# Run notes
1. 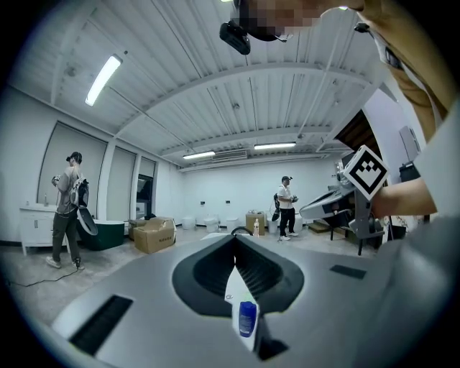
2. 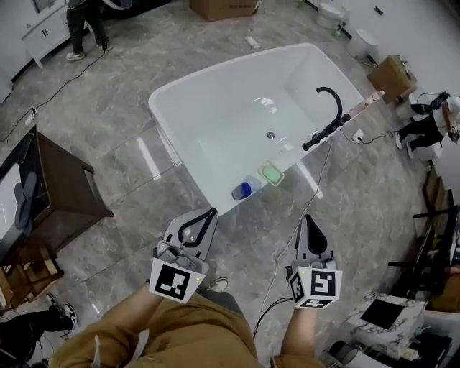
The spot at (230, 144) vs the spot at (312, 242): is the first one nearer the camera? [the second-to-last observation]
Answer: no
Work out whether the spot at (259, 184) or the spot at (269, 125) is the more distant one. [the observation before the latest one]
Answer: the spot at (259, 184)
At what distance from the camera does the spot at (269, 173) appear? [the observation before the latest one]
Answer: 3.95 m
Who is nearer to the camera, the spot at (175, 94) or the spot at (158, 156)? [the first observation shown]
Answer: the spot at (175, 94)
